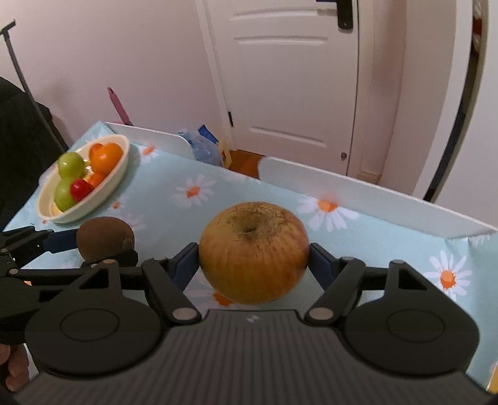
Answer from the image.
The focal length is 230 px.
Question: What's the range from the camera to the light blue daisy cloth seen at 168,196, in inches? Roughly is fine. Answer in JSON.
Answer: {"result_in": 11}

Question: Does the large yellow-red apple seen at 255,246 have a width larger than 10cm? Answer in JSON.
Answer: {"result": false}

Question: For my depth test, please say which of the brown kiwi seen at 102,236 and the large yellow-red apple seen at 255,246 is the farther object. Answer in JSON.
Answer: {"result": "brown kiwi"}

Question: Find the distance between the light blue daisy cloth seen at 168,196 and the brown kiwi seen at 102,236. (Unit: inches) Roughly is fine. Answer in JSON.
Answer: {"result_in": 5}

